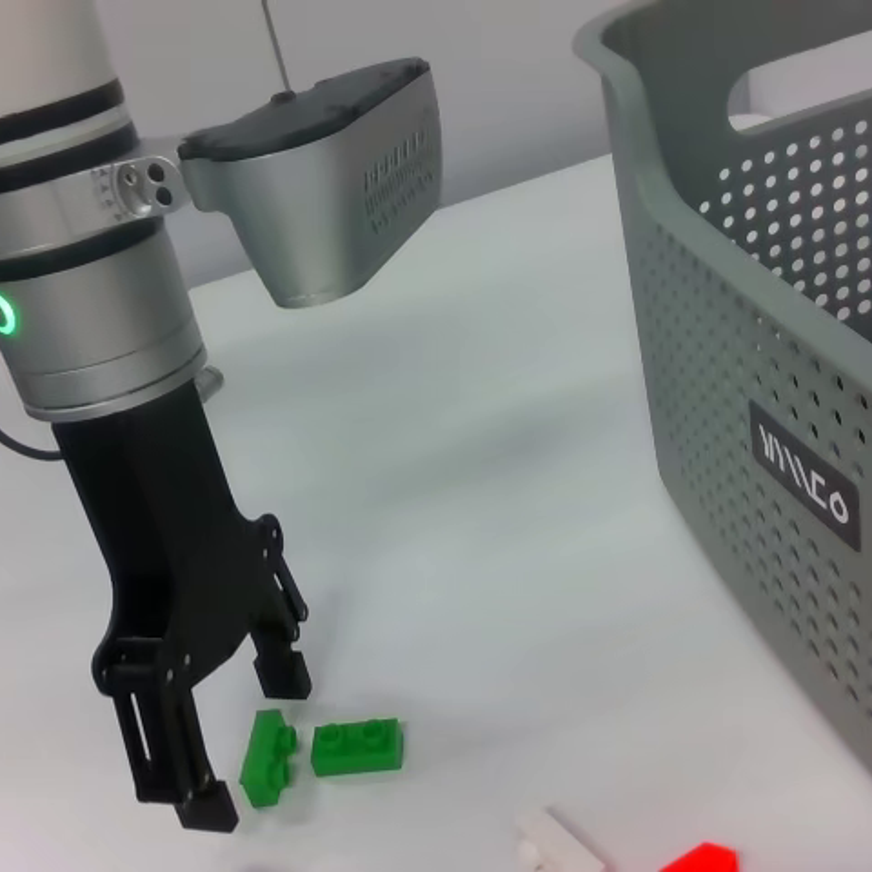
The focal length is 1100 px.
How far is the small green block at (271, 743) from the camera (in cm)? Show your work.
True span ≈ 3.4 cm
Edges: (259, 806), (278, 710)
Apparent span = √((278 − 259)² + (806 − 710)²) = 98 px
Depth = focal length × true span ÷ apparent span = 1100 × 3.4 ÷ 98 = 38.2 cm
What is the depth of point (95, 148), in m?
0.289
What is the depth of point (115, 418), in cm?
31.2
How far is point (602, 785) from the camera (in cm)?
36.3
